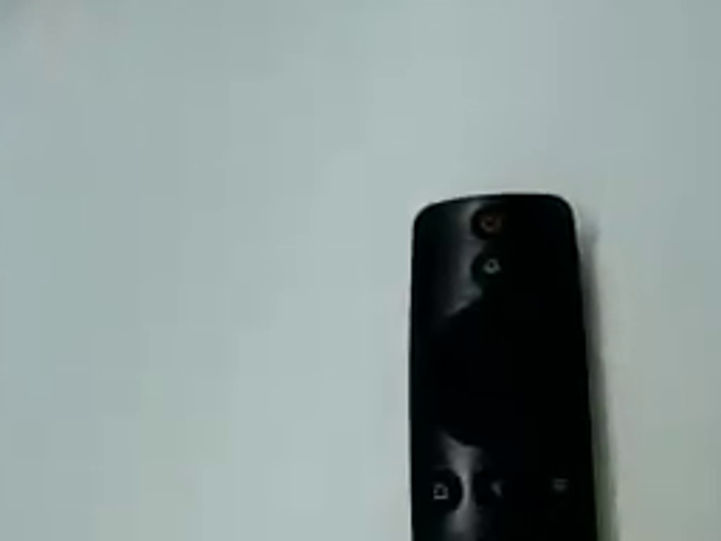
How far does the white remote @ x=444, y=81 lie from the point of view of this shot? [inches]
not in this picture
the depth at the white table @ x=108, y=364? [inches]
7.2
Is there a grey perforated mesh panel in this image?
no
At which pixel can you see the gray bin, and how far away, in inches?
gray bin not found
